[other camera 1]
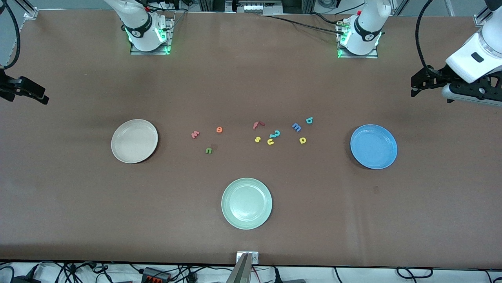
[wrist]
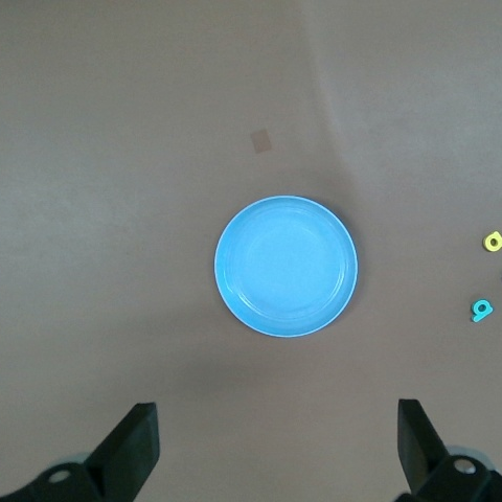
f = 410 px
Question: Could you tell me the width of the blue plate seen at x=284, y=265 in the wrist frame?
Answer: 0.199 meters.

